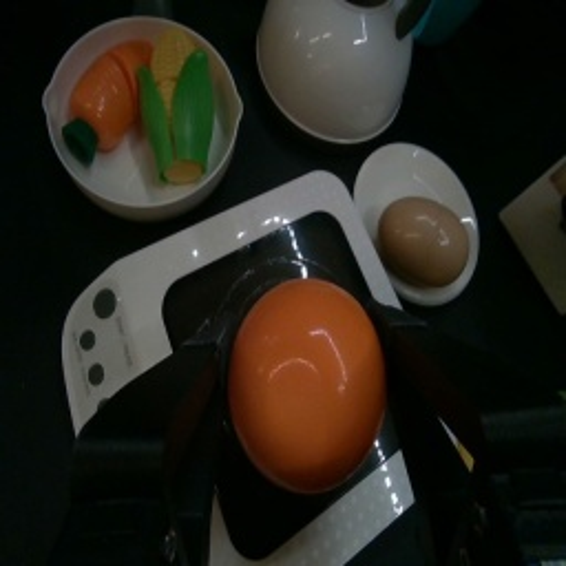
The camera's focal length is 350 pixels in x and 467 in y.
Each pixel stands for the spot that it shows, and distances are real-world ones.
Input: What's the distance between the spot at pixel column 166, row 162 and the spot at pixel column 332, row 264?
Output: Just about 137 millimetres.
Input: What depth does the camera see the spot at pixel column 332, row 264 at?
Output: 270 millimetres from the camera.
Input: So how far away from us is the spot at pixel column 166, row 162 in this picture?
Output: The depth is 258 millimetres.
